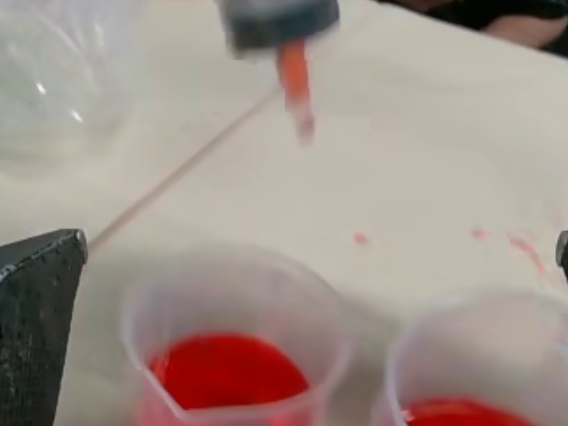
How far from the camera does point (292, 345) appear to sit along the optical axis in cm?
26.2

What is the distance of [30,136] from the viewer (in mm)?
431

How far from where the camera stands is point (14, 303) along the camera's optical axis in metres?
0.074

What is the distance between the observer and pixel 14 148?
16.64 inches

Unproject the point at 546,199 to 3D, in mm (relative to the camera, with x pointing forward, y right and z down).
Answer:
(475, 176, -9)

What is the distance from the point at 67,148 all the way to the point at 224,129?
0.353ft

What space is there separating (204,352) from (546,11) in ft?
3.076

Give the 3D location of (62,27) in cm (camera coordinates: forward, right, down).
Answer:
(48.2, -15.7, -13.1)

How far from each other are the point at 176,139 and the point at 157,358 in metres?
0.236

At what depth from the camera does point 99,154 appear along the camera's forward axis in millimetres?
434

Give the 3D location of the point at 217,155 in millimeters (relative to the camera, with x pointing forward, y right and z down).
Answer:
(453, -44, -37)

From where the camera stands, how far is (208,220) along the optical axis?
0.400m

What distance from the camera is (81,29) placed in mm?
487

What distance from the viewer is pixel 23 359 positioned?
0.076 metres

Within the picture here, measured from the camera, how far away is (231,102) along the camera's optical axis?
1.673 feet

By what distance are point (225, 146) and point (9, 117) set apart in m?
0.139
